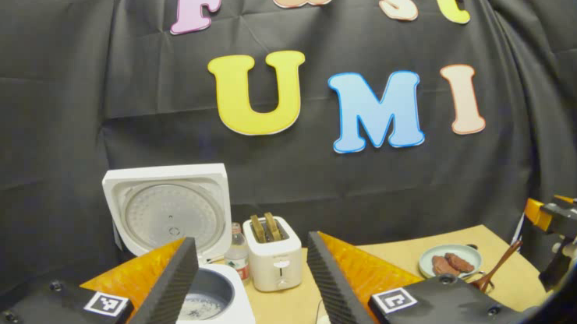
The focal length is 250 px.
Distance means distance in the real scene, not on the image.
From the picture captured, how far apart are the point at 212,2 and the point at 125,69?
0.518 meters

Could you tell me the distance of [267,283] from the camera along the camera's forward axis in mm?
629

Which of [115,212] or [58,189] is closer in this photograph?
[115,212]

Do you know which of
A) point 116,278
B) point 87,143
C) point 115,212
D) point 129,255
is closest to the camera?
point 116,278

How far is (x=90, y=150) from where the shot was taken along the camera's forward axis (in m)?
0.796

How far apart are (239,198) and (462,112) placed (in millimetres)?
1015

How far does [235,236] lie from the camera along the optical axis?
68.0 cm

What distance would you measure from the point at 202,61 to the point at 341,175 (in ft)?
2.422

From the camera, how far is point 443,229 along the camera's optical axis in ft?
3.125

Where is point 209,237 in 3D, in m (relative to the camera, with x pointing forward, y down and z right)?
(0.525, 0.202, -0.172)

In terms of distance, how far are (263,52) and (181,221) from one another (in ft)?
2.393

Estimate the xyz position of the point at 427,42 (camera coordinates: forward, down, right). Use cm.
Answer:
(81.9, -53.2, 61.6)

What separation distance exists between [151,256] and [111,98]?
1106mm

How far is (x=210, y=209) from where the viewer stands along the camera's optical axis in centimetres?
49.6

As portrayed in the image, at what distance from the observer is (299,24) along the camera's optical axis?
0.825 m

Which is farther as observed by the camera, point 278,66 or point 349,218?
point 349,218

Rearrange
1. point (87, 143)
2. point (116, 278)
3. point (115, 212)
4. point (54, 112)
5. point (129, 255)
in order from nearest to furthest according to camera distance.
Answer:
1. point (116, 278)
2. point (115, 212)
3. point (54, 112)
4. point (87, 143)
5. point (129, 255)

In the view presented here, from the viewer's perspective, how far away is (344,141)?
90.5 centimetres

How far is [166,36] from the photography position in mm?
835

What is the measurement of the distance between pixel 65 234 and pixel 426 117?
1491 mm

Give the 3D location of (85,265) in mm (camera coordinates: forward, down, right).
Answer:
(683, 535, -787)

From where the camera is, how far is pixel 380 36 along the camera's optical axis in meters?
0.822

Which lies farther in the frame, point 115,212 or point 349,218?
point 349,218
